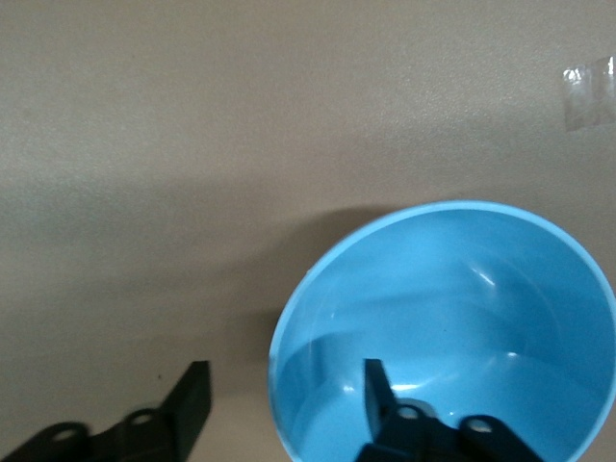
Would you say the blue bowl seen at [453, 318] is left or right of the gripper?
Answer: right
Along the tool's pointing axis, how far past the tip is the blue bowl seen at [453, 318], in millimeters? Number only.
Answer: 20
